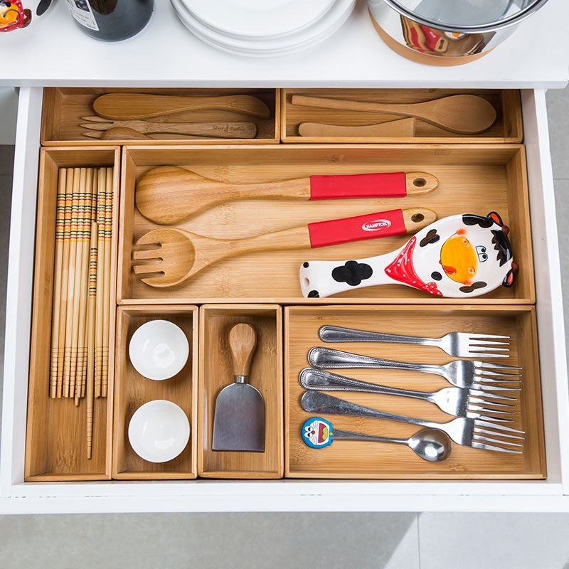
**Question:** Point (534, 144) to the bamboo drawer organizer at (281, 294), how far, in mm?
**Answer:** 269 millimeters

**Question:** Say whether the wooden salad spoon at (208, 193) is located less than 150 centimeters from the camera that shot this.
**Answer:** yes

